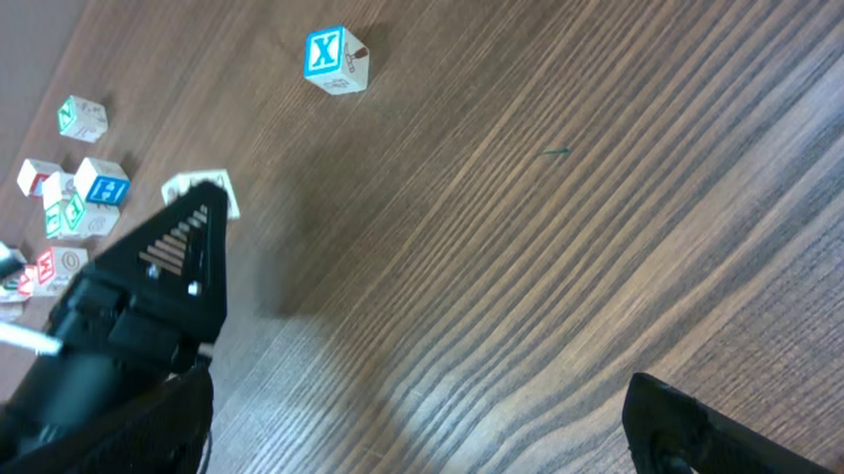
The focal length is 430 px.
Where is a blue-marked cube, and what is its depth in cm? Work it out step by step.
Position in the image: (100, 179)
Opposite edges: (97, 203), (106, 161)
Apparent span = sqrt((106 - 97)^2 + (203 - 161)^2) = 43 px
Actual span: about 4.1 cm
Distance from the camera = focal length * actual span / apparent span = 430 * 4.1 / 43 = 41.0 cm
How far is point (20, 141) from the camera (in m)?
0.520
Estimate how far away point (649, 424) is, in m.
0.084
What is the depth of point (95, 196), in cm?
39.0
